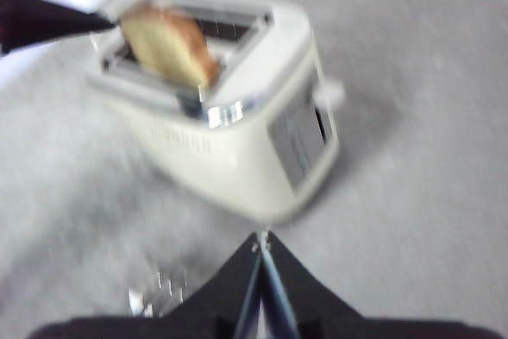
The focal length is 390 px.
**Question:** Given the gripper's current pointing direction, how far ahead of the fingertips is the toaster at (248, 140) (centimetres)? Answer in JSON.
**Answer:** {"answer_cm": 21.1}

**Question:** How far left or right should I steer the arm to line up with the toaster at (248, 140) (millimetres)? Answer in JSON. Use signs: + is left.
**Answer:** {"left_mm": 12}

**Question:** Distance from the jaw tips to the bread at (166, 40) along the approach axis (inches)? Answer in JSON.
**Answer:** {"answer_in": 10.2}

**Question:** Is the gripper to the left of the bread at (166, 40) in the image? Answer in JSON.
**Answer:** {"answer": false}

